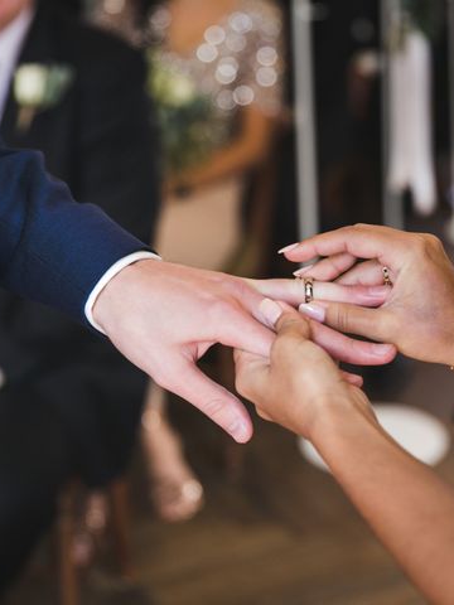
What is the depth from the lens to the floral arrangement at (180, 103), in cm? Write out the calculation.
Edges: (156, 49), (176, 171)
Physical size across the view ≈ 34.6 cm
Apparent size = √((176 - 156)² + (171 - 49)²) = 124 px
Focal length ≈ 1070 px
Distance from the camera = focal length · physical size / apparent size = 1070 · 34.6 / 124 = 298.6 cm
